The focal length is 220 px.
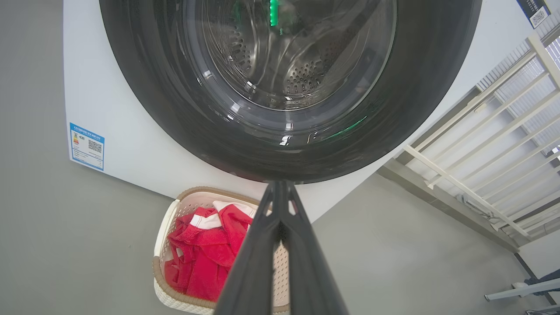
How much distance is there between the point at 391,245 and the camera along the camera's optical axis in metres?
0.927

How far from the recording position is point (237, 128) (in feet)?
1.266

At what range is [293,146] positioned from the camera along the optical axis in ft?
1.311

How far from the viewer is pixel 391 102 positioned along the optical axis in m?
0.328

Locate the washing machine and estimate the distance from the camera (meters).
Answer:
[131,144], 0.436 meters

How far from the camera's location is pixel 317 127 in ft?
1.291

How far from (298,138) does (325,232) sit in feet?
1.656

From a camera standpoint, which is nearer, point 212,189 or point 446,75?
point 446,75

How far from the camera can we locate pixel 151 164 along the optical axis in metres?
0.469

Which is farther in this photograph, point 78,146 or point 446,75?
point 78,146

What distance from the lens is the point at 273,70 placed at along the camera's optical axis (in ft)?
1.241

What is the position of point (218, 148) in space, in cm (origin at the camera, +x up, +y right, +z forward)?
(0.7, -11.1, 38.8)

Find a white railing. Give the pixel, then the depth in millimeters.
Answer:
(464, 190), 1499 millimeters

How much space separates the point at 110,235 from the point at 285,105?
0.455 meters

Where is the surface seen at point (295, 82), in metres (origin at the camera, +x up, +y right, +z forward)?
(0.127, 0.028, 0.387)

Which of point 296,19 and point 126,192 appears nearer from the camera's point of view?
point 296,19

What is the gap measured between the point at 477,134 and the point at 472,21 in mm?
1387

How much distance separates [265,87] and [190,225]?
0.299 meters

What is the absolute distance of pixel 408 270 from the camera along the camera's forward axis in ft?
2.839
